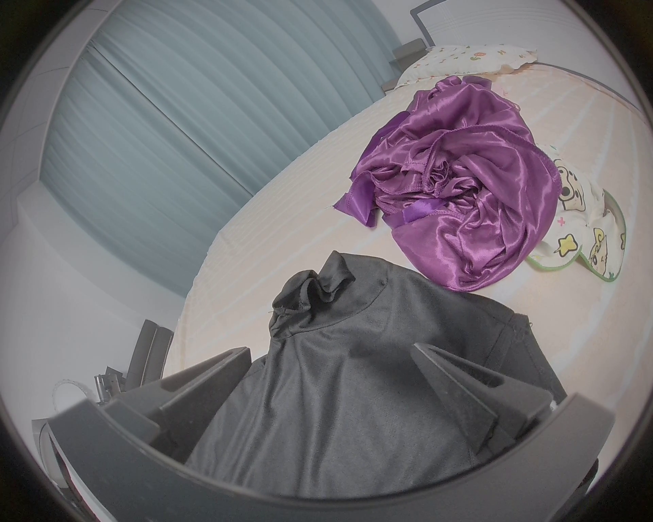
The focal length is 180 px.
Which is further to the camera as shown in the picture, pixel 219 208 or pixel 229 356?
pixel 219 208

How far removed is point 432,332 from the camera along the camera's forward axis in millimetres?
119

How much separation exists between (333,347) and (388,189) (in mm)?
192

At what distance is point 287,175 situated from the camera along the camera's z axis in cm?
79.7

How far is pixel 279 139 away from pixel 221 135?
434 millimetres

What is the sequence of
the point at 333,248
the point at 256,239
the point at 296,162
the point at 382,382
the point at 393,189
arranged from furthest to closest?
the point at 296,162 → the point at 256,239 → the point at 333,248 → the point at 393,189 → the point at 382,382

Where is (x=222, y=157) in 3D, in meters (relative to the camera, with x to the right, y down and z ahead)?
(-0.775, -0.783, 1.089)

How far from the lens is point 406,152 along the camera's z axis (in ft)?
0.56

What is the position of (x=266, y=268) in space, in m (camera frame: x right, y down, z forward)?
(-0.128, 0.014, 0.369)

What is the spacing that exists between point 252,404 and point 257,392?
0.065ft

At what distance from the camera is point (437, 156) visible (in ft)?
0.48

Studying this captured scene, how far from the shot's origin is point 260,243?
471mm

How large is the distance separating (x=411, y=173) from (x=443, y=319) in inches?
5.85

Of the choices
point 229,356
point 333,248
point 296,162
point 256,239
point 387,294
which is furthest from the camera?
point 296,162

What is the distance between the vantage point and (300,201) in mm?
473

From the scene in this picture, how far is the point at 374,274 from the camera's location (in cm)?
18.8

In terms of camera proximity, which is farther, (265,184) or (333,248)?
(265,184)

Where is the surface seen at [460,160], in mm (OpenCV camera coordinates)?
(121, -91, 120)

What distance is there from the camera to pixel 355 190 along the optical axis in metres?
0.22

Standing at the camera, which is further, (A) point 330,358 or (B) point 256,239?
(B) point 256,239

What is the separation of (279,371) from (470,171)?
11.41 inches

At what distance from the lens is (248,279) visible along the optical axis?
0.39 metres

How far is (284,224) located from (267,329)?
0.28m
